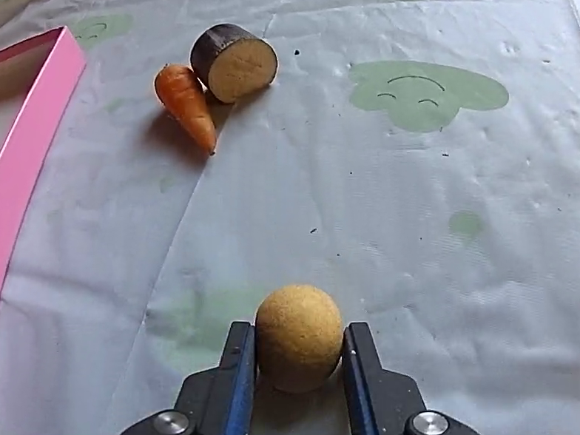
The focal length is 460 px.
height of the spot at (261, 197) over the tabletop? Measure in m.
Its height is 0.000 meters.
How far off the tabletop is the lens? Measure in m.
It's 0.128 meters up.
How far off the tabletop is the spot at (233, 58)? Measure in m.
Its height is 0.021 meters.
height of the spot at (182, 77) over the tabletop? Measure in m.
It's 0.017 meters up.
